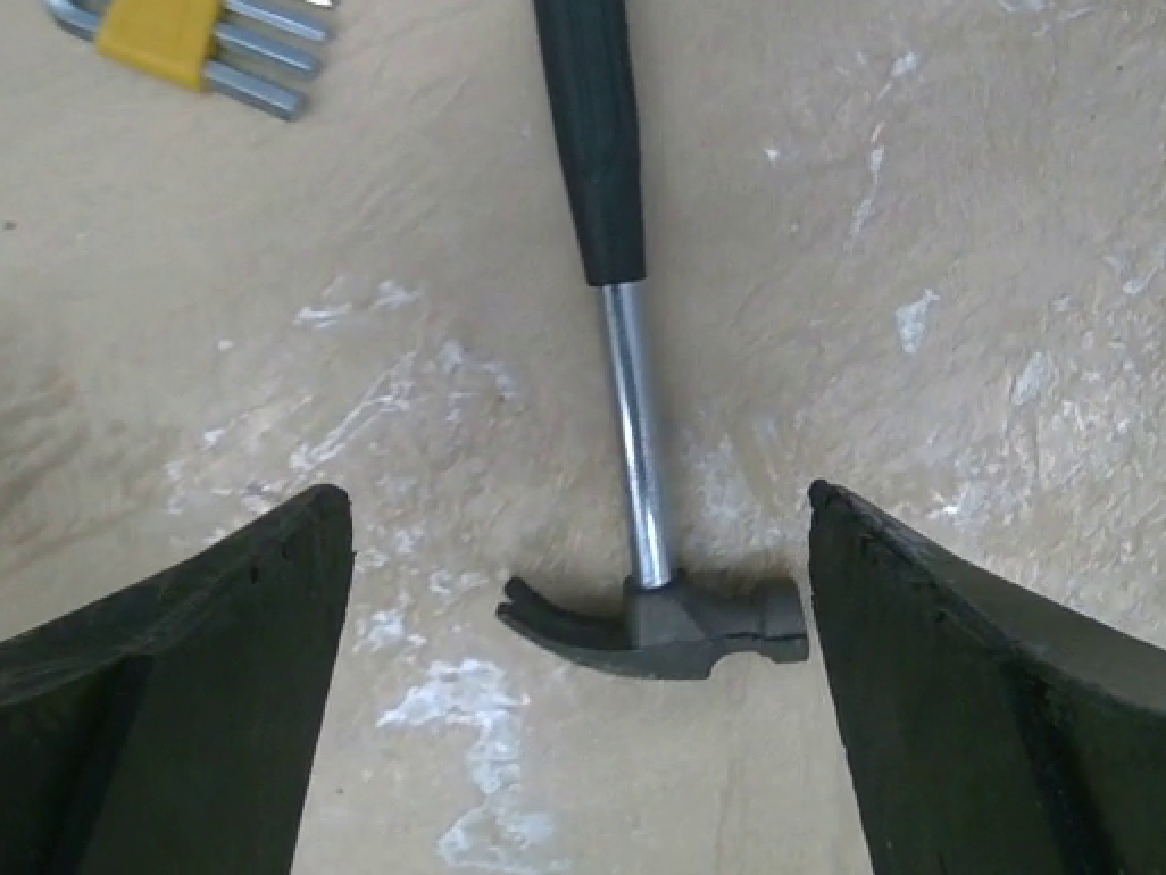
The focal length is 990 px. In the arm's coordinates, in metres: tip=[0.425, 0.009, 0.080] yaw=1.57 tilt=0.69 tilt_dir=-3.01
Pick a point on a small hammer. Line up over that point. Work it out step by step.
Small hammer: pixel (680, 626)
Where the gripper would land: (611, 429)
Offset right in the image ≈ 0.015 m
Offset up in the image ≈ -0.040 m
Image right, in the arm's axes = (cos(yaw), sin(yaw)) = (cos(1.57), sin(1.57)) = (0.001, 1.000)
Image up, in the arm's axes = (-sin(yaw), cos(yaw)) = (-1.000, 0.001)
Move = offset right × image right + offset up × image up = 0.015 × (0.001, 1.000) + (-0.040) × (-1.000, 0.001) = (0.040, 0.015) m
New position = tip + move = (0.425, 0.009) + (0.040, 0.015) = (0.465, 0.024) m
Length of the move = √(0.040² + 0.015²) = 0.043 m
Lined up to begin with (within 0.02 m)? 0.043 ≥ 0.02, so no
